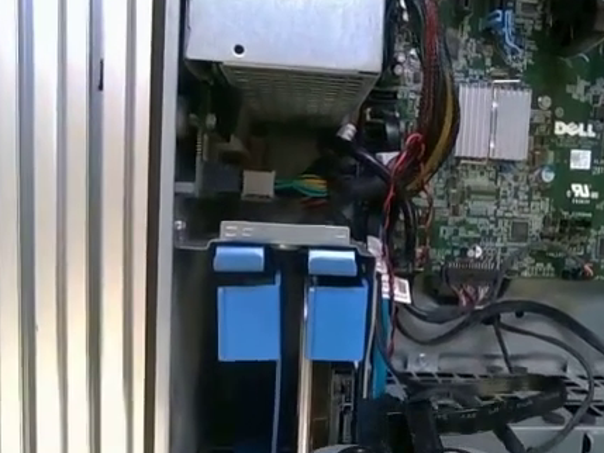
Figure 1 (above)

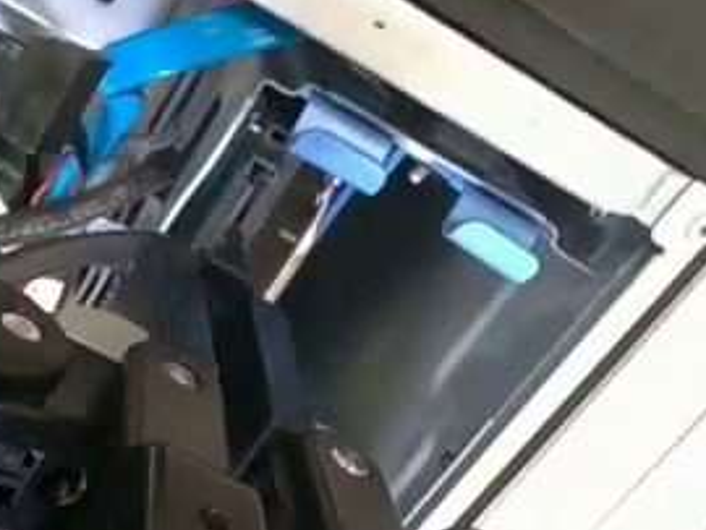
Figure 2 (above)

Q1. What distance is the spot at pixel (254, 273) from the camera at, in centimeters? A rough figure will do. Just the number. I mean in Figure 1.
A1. 19

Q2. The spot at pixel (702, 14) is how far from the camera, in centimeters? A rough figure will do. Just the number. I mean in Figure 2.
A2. 16

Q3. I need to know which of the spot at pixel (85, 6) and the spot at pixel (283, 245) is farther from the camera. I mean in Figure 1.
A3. spot at pixel (85, 6)

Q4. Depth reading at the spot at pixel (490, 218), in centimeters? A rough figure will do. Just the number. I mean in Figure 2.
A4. 18

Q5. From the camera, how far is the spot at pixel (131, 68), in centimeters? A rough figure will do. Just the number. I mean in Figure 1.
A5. 34

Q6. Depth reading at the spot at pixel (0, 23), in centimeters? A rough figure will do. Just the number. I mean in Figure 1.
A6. 34

